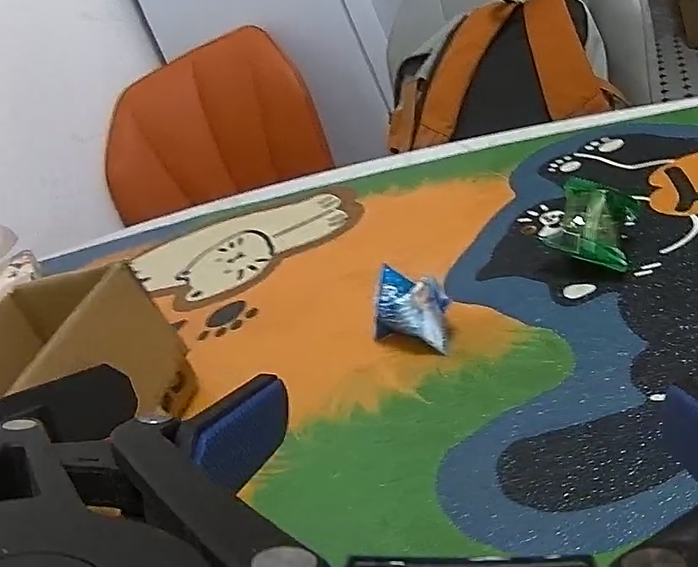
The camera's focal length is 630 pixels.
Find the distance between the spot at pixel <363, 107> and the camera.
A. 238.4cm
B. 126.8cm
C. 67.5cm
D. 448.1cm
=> B.
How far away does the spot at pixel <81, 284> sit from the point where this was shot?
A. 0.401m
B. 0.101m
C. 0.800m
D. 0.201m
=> A.
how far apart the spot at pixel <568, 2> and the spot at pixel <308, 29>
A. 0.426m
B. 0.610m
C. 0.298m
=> B.
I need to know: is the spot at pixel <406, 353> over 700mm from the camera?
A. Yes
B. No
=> B.
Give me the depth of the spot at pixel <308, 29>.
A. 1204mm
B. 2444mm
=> A.
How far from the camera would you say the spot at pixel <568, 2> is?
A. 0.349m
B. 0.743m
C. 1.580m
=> B.
